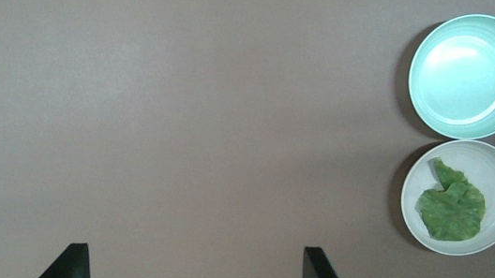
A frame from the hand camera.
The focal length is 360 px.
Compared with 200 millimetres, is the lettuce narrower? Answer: Yes.
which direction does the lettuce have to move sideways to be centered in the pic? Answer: Left.
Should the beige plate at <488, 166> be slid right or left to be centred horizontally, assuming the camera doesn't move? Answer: Left.
